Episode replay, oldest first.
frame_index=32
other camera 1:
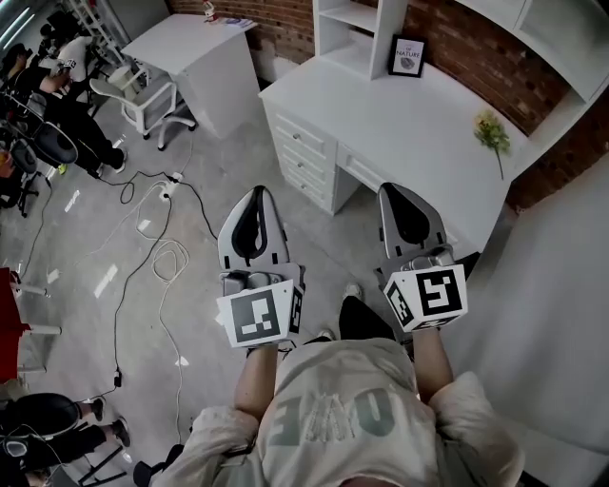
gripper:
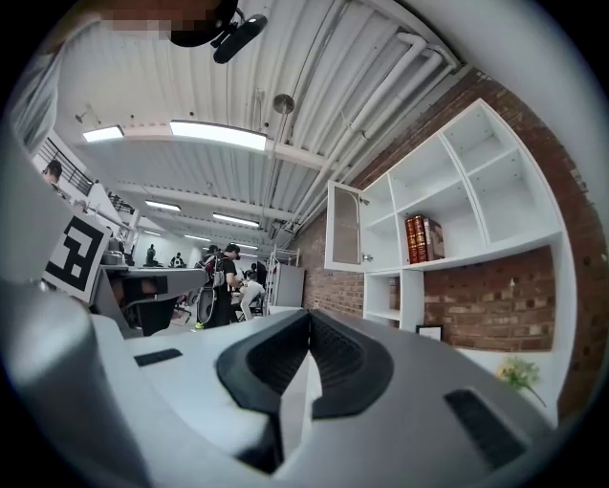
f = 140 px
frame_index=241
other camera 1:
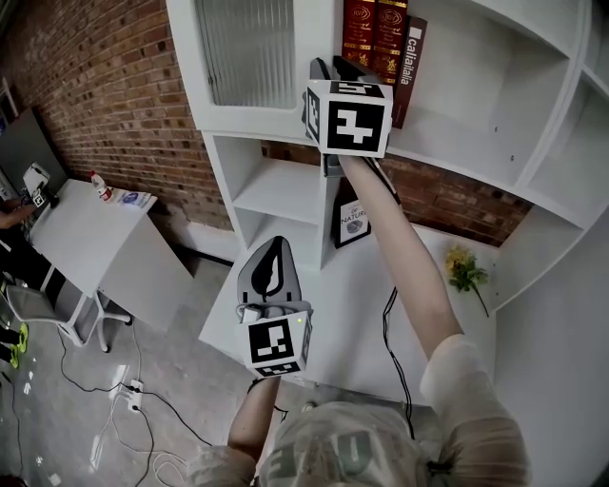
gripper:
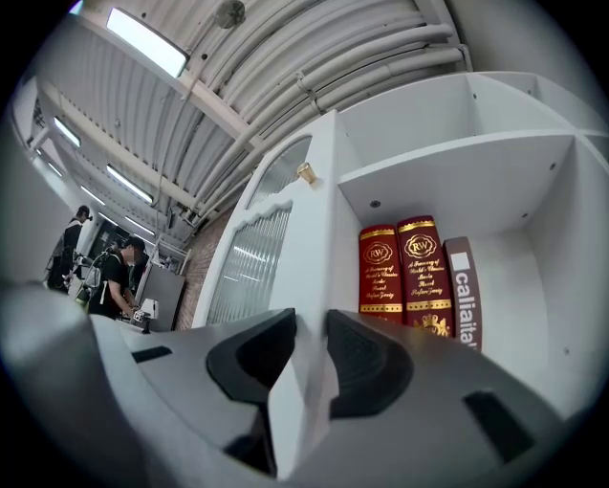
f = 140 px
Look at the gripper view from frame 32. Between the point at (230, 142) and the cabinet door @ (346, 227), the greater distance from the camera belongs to the point at (230, 142).
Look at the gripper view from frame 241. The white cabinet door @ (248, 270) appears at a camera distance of 0.7 feet.
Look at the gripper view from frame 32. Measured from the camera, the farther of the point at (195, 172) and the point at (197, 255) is the point at (197, 255).
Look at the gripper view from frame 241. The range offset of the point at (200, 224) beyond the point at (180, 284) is 3.4 feet.
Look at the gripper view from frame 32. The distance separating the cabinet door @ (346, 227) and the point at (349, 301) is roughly 3.1 feet.
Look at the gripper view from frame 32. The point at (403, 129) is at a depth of 3.2 feet.
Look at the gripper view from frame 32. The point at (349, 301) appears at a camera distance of 4.8 feet.
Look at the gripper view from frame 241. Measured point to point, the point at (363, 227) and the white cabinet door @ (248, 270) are 0.6 feet apart.
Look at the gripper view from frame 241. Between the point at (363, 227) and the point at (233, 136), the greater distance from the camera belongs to the point at (233, 136).
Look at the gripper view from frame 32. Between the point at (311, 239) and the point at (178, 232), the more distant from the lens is the point at (178, 232).
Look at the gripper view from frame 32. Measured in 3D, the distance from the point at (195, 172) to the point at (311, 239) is 9.1 feet.
